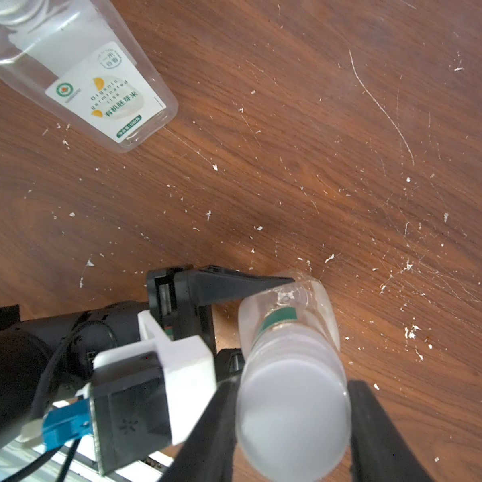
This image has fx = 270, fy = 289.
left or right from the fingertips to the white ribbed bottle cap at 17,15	Left.
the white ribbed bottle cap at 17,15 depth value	6 in.
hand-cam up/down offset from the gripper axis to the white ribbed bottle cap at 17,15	5 in up.
